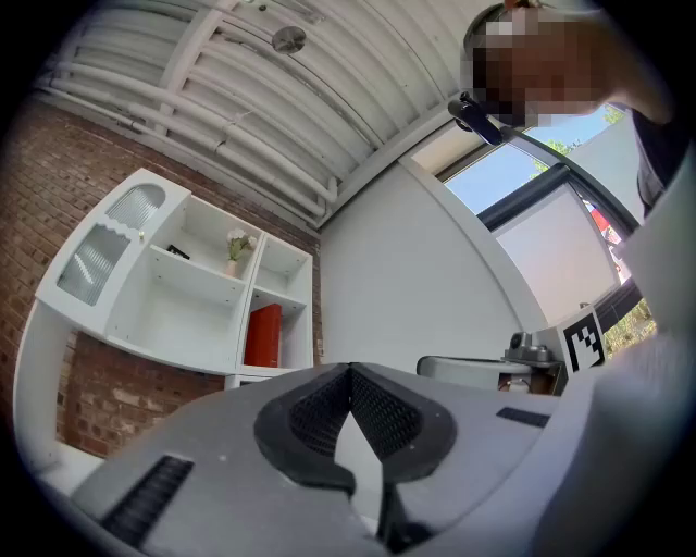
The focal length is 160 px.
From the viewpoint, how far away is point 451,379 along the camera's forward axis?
0.110 metres

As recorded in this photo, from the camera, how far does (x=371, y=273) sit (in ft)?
3.493

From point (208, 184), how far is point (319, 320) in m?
1.417

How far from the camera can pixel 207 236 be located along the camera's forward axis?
27.43 inches

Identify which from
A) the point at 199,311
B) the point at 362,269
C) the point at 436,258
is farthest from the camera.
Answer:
the point at 362,269

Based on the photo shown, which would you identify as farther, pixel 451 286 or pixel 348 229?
pixel 348 229

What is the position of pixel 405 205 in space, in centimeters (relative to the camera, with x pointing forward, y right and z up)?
(107.2, 39.5, 51.8)

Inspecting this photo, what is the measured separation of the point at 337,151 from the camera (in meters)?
1.361

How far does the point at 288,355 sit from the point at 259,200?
130.7 cm

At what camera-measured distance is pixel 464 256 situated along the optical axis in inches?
26.88

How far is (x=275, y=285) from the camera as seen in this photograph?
0.982 metres

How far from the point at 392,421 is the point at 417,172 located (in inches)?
55.70

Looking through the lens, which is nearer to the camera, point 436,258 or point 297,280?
point 436,258

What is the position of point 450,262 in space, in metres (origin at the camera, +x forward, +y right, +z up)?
(0.723, 0.493, 0.075)

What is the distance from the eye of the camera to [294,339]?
29.57 inches

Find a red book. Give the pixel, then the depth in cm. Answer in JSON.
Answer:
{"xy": [263, 335], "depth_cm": 59.0}

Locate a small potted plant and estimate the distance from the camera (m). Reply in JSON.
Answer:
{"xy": [235, 249], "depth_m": 0.664}

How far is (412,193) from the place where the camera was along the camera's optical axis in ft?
3.478

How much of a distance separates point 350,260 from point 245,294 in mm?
826
